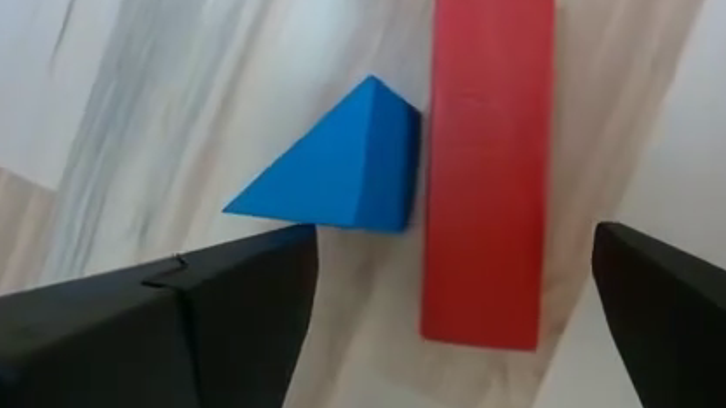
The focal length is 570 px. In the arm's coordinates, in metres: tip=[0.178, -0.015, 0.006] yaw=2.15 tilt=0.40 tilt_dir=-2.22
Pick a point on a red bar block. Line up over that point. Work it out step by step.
Red bar block: at (490, 164)
Where the gripper would land: (456, 246)
Error right in the image: about 0.007 m
Error up in the image: about 0.017 m
Image right, in the arm's axes = (cos(yaw), sin(yaw)) = (cos(2.15), sin(2.15)) = (-0.547, 0.837)
Image up, in the arm's axes = (-sin(yaw), cos(yaw)) = (-0.837, -0.547)
Move = error right * image right + error up * image up = 0.007 * (-0.547, 0.837) + 0.017 * (-0.837, -0.547) = (-0.018, -0.003) m
Goal = tip + move = (0.178, -0.015) + (-0.018, -0.003) = (0.160, -0.018) m
Length of the move = sqrt((-0.018)^2 + (-0.003)^2) = 0.018 m
Lined up already (within 0.02 m)? 0.018 < 0.02, so yes
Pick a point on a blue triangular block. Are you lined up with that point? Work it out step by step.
Blue triangular block: at (345, 164)
Where the gripper would land: (456, 246)
Error right in the image: about -0.021 m
Error up in the image: about 0.016 m
Image right, in the arm's axes = (cos(yaw), sin(yaw)) = (cos(2.15), sin(2.15)) = (-0.547, 0.837)
Image up, in the arm's axes = (-sin(yaw), cos(yaw)) = (-0.837, -0.547)
Move = error right * image right + error up * image up = -0.021 * (-0.547, 0.837) + 0.016 * (-0.837, -0.547) = (-0.002, -0.026) m
Goal = tip + move = (0.178, -0.015) + (-0.002, -0.026) = (0.176, -0.041) m
Length of the move = sqrt((-0.002)^2 + (-0.026)^2) = 0.026 m
Lined up (within 0.02 m)? 0.026 >= 0.02, so no
